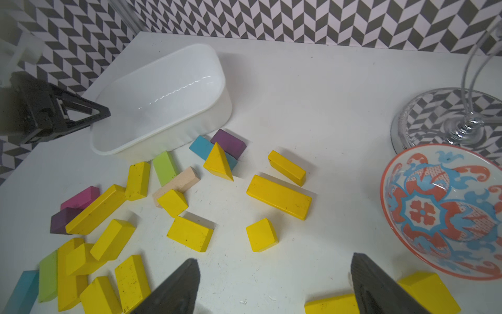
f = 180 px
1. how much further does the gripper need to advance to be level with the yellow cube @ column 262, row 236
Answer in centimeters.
Estimated 9.7 centimeters.
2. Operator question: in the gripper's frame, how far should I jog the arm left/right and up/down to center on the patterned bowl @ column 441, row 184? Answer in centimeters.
Go 21.0 centimeters to the right and 2.8 centimeters down.
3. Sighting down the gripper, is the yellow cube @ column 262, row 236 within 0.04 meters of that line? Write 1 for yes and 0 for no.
0
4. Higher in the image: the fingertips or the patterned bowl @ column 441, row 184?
The patterned bowl @ column 441, row 184 is higher in the image.
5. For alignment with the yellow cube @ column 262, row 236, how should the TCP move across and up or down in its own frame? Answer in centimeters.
The in-plane displacement from the gripper axis to the yellow cube @ column 262, row 236 amounts to 0.4 centimeters to the left and 8.8 centimeters down.
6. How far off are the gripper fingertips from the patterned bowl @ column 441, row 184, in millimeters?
Close to 242 millimeters.
